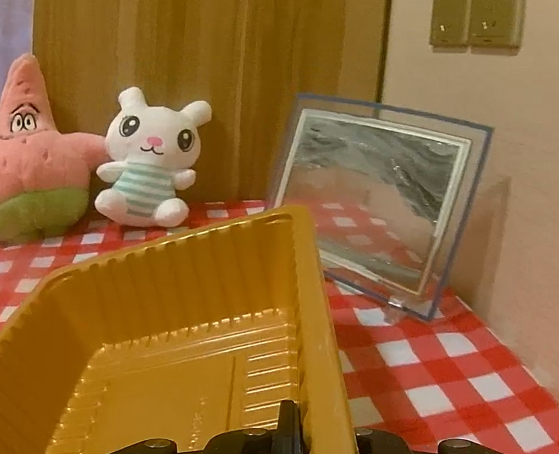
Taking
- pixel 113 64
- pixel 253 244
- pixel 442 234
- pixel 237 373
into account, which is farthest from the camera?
pixel 113 64

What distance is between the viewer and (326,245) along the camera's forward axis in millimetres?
422

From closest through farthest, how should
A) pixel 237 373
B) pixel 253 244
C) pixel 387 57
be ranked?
pixel 237 373 → pixel 253 244 → pixel 387 57

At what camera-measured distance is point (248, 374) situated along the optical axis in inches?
8.82

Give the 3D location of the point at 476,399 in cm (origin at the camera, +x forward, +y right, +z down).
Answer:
(26.8, 13.7, 11.6)

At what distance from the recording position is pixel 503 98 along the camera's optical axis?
35.4 centimetres

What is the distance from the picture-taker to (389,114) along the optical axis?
38.7 cm

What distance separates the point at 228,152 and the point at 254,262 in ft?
1.209

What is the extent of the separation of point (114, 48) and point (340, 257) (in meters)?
0.413

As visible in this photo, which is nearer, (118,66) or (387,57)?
(118,66)

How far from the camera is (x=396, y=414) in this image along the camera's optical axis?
0.256 metres

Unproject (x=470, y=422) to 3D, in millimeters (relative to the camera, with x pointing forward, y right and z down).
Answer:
(248, 125, 123)

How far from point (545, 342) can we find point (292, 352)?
211 mm

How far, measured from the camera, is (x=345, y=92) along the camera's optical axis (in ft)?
2.029

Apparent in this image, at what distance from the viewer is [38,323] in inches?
9.36

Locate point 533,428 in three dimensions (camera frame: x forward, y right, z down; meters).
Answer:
(0.237, 0.169, 0.128)

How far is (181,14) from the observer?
0.542 meters

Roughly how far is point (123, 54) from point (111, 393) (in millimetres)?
470

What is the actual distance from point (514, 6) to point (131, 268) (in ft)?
1.232

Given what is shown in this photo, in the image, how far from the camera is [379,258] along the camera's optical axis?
38.1cm

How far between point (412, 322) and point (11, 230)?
46.5 centimetres

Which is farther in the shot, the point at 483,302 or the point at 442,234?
the point at 483,302

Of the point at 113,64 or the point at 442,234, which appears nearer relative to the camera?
the point at 442,234
